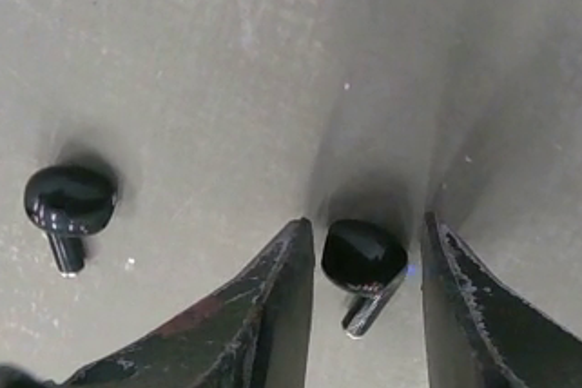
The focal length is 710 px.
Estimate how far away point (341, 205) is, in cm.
15.1
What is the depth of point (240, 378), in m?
0.07
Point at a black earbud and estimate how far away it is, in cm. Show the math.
Pixel: (69, 202)
Endpoints: (26, 191), (97, 232)
Apparent span = √((97 - 26)² + (232 - 191)²) = 82 px
True span ≈ 1.7 cm
Depth = focal length · true span / apparent span = 710 · 1.7 / 82 = 14.7 cm
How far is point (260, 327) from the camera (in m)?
0.09
